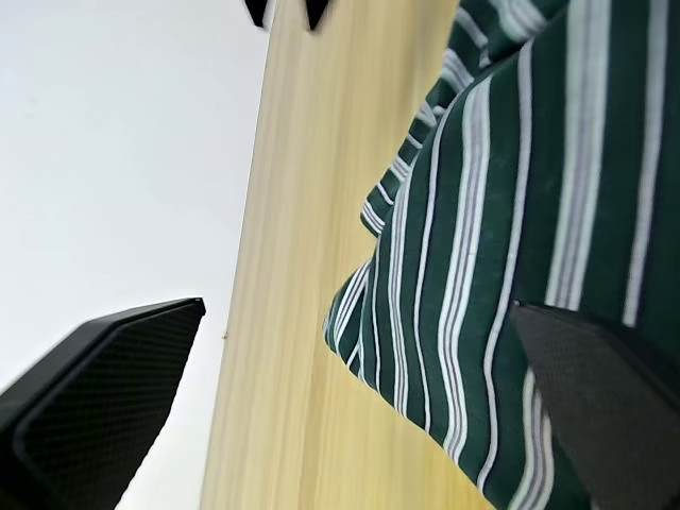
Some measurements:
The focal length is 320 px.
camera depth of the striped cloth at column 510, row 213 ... 0.135 m.
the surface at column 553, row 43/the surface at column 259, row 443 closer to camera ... The surface at column 553, row 43.
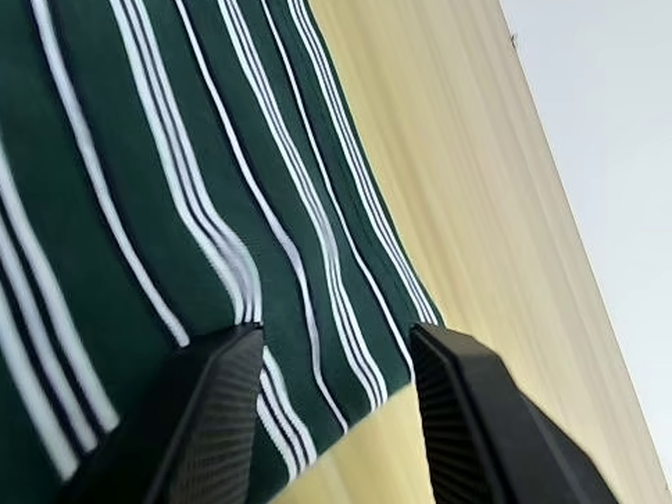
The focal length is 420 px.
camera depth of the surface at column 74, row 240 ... 0.078 m.
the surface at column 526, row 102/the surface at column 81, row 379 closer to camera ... The surface at column 81, row 379.
